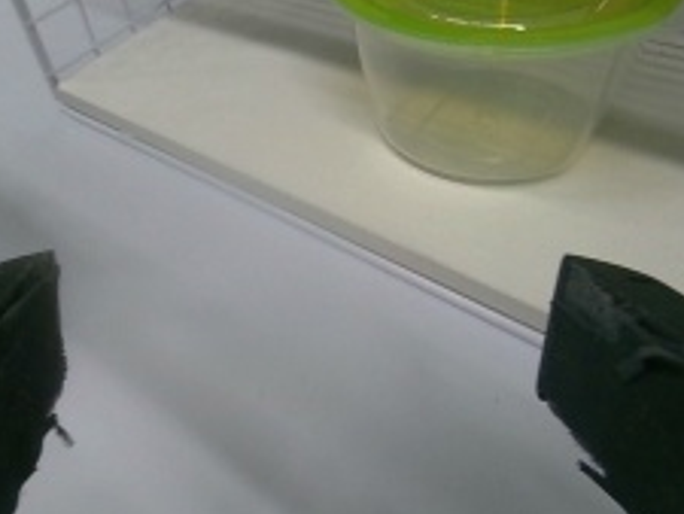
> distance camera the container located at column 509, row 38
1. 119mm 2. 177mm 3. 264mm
2.
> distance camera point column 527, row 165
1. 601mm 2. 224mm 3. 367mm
2.
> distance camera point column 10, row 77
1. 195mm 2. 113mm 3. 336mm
3.
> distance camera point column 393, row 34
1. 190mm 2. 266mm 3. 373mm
1.
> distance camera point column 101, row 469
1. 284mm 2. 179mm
2.
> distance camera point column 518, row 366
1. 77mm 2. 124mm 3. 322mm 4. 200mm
4.
